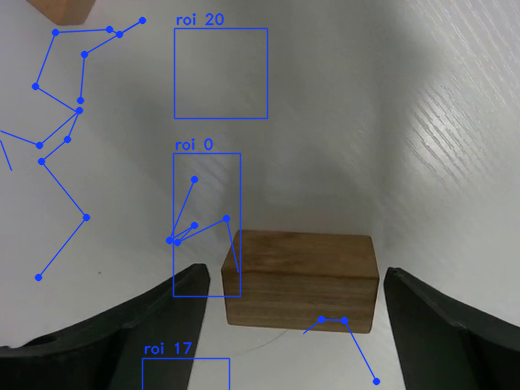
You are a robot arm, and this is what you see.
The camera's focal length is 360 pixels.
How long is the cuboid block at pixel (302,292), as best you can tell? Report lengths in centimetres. About 6 cm
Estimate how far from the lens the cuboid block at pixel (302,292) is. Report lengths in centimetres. About 14 cm
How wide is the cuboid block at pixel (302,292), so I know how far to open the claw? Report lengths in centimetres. About 4 cm
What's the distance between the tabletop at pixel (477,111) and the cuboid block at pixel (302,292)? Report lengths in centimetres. About 9 cm
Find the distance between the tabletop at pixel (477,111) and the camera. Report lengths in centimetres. About 13 cm
